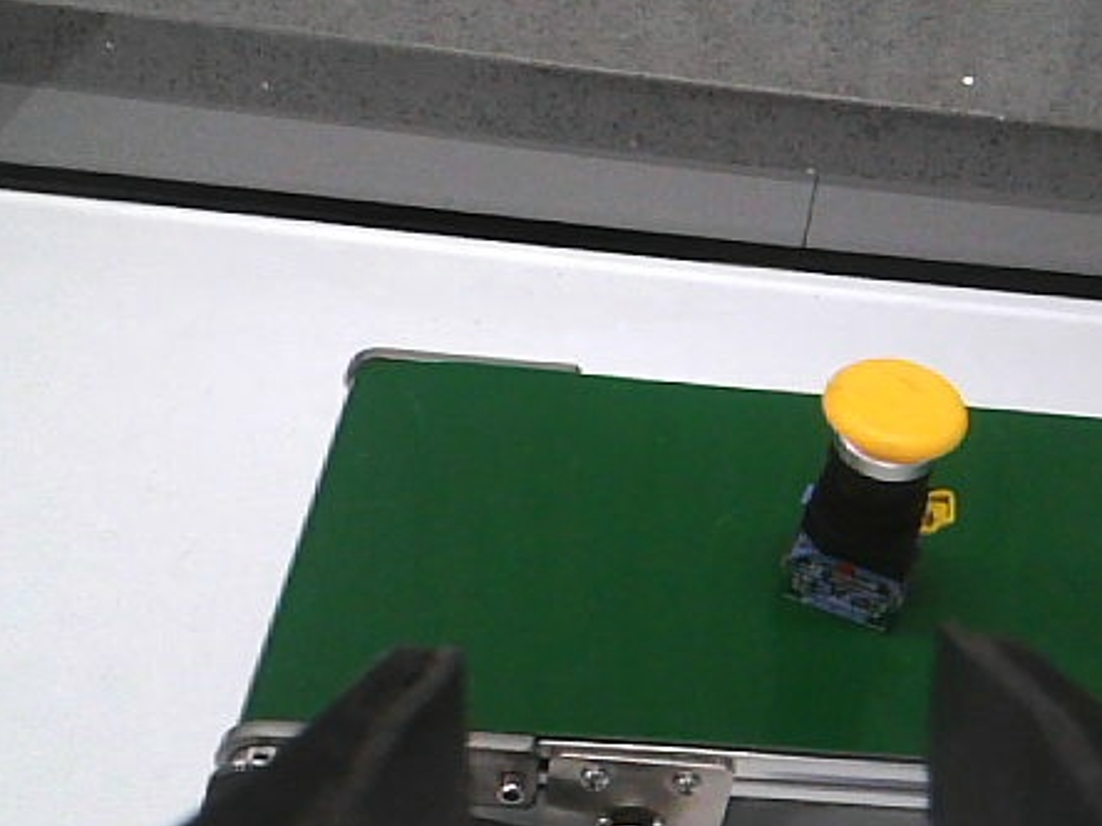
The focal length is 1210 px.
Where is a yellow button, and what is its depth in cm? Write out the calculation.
Pixel: (899, 413)
Endpoints: (825, 411), (966, 411)
Apparent span = 966 - 825 = 141 px
True span: about 3.8 cm
Distance = focal length * true span / apparent span = 1210 * 3.8 / 141 = 32.6 cm
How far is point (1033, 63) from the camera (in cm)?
59.5
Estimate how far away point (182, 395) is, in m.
0.499
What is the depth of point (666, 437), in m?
0.410
